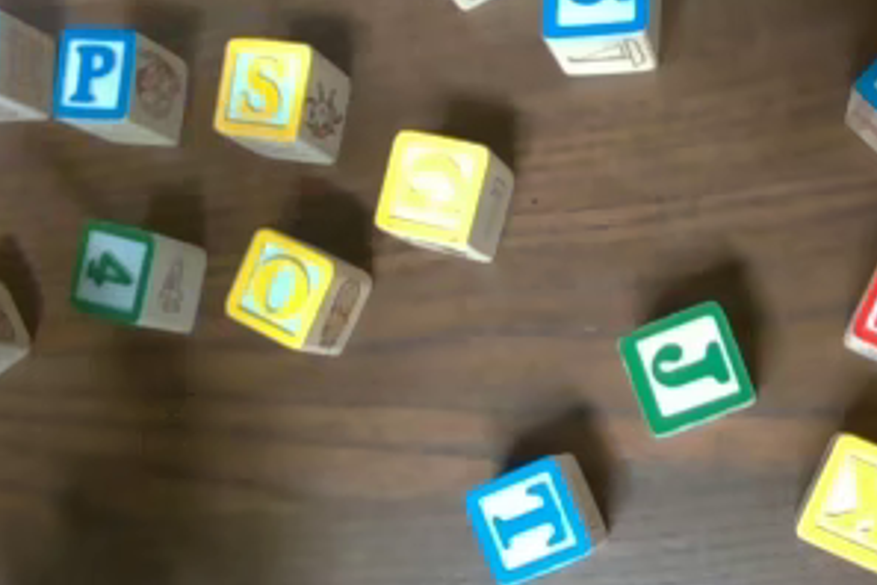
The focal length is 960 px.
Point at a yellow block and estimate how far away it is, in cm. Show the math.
Location: (287, 276)
Endpoints: (263, 333), (301, 243)
Size in pixels = √((301 − 263)² + (333 − 243)²) = 98 px
True size ≈ 3.0 cm
Distance = focal length × true size ÷ size in pixels = 960 × 3.0 ÷ 98 = 29.4 cm
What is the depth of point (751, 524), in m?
0.29
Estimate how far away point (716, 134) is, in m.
0.29
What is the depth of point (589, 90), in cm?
30.1
